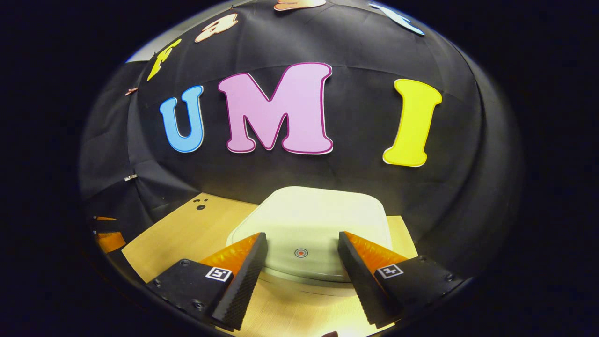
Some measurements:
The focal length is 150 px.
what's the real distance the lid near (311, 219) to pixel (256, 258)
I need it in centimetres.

About 11.3 centimetres.

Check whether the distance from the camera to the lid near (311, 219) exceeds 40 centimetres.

No.

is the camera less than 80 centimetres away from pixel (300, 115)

Yes.

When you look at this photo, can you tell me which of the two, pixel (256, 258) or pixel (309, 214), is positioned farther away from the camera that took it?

Pixel (309, 214).

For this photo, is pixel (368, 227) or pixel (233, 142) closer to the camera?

Pixel (368, 227).

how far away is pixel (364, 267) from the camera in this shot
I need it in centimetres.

About 7.8 centimetres.

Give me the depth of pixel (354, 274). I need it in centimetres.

About 8.4 centimetres.

